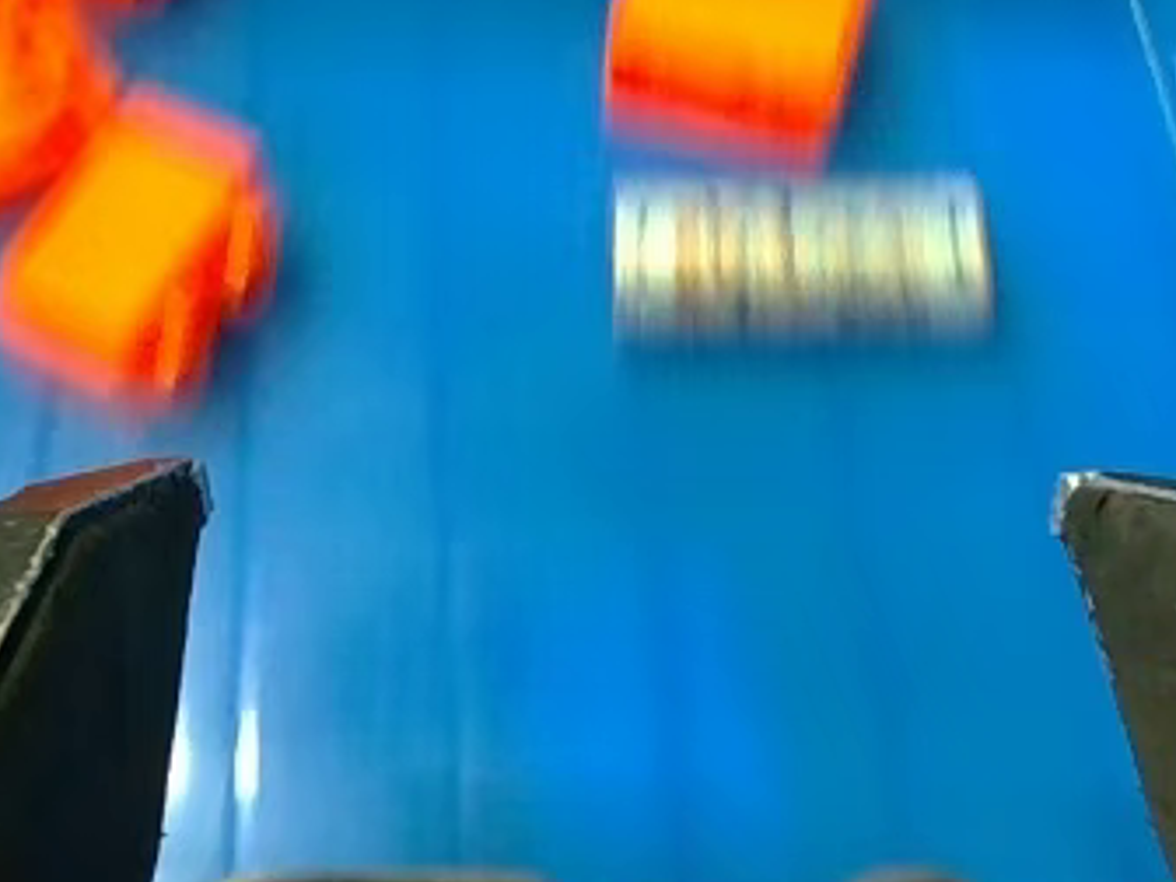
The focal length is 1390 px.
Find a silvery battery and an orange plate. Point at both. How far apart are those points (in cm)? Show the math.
Silvery battery: at (880, 257), depth ≈ 16.8 cm
Orange plate: at (740, 12), depth ≈ 17.6 cm
Offset in the image plane ≈ 3.6 cm
Depth offset = 17.6 - 16.8 = 0.8 cm
Distance = √(offset in the image plane² + depth offset²) = √(3.6² + 0.8²) = 3.7 cm
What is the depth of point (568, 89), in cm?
18.7
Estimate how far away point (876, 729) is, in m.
0.152
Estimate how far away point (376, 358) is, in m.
0.169
